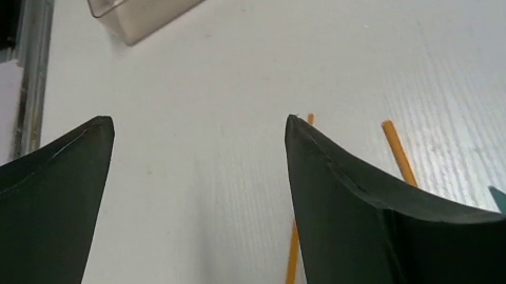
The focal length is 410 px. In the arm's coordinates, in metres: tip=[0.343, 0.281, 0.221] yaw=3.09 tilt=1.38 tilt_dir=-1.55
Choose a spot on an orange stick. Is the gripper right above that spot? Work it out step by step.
Orange stick: pixel (389, 128)
Spot straight below the gripper: (300, 216)
Gap right in the image: about 0.074 m
Gap up in the image: about 0.059 m
Image right, in the arm's axes = (cos(yaw), sin(yaw)) = (cos(3.09), sin(3.09)) = (-0.999, 0.052)
Image up, in the arm's axes = (-sin(yaw), cos(yaw)) = (-0.052, -0.999)
Move = gap right * image right + gap up * image up = 0.074 * (-0.999, 0.052) + 0.059 * (-0.052, -0.999) = (-0.077, -0.055) m
New position = tip + move = (0.343, 0.281) + (-0.077, -0.055) = (0.266, 0.226) m
Distance to move = sqrt((-0.077)^2 + (-0.055)^2) = 0.095 m
Lined up (within 0.02 m)? 0.095 >= 0.02, so no
